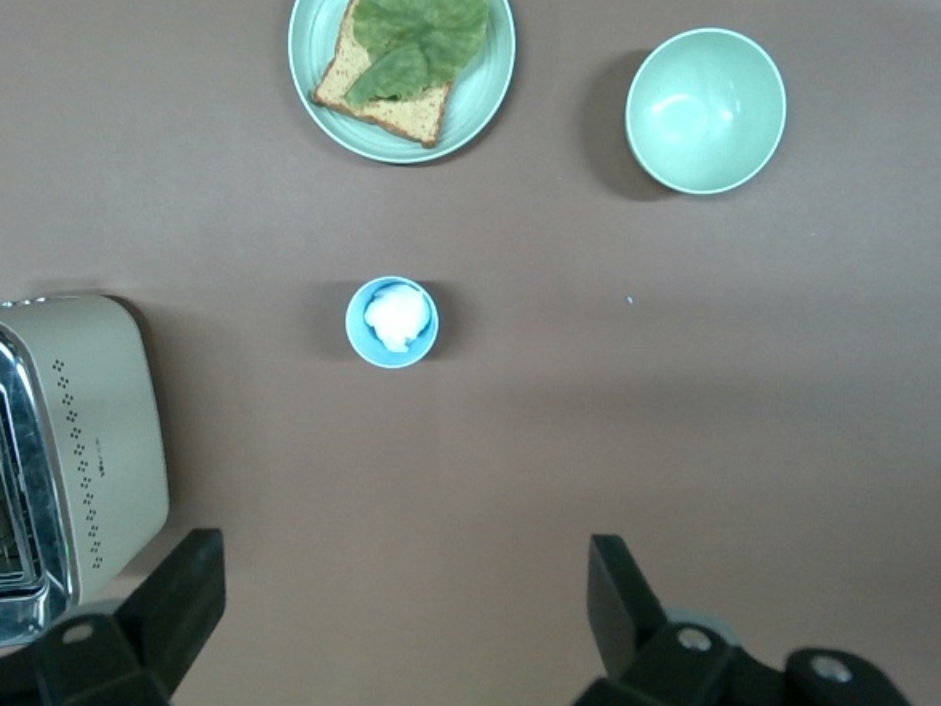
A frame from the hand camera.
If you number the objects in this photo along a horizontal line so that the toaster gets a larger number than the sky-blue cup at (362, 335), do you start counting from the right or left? right
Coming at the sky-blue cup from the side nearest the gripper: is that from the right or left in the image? right
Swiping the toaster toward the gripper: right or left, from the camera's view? right
